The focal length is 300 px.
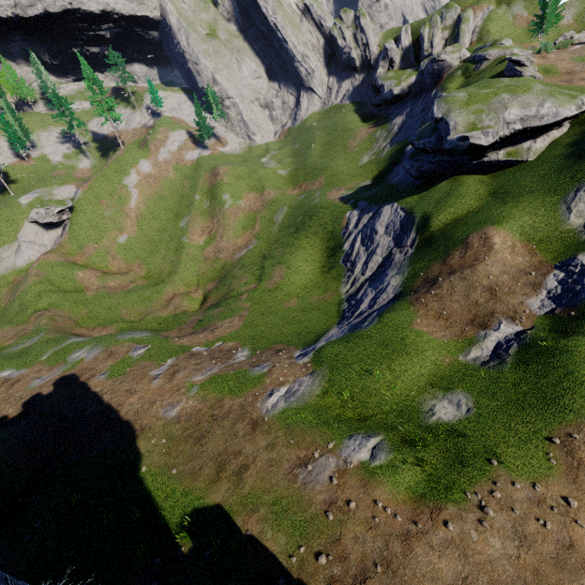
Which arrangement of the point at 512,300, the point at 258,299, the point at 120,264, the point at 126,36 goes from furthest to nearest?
the point at 126,36
the point at 120,264
the point at 258,299
the point at 512,300

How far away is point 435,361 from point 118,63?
87203 mm

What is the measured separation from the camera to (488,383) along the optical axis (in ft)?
54.5

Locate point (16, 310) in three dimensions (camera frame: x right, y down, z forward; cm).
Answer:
(-3891, 256, 4224)

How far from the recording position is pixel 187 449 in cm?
1884

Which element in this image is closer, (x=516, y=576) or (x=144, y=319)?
(x=516, y=576)

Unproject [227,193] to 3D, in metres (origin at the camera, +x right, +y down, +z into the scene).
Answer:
(-12.37, -18.73, 56.62)

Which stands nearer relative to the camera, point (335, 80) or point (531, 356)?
point (531, 356)

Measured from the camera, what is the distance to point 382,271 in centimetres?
3185

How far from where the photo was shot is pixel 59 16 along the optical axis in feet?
207

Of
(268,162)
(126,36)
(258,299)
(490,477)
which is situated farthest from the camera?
(126,36)

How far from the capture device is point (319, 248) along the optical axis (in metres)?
42.3

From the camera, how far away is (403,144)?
1833 inches

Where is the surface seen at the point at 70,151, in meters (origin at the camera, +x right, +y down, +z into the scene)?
(-50.81, -32.33, 68.44)

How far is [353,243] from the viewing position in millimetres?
37621

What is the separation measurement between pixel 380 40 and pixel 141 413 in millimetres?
80304

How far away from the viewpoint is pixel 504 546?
11.1m

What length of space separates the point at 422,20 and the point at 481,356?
72.3m

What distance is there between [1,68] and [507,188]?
343ft

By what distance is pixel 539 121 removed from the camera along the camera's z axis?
26.3 meters

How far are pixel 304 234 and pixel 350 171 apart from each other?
16.4 m

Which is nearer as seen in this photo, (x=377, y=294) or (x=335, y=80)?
(x=377, y=294)

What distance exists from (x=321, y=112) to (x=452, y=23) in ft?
90.4
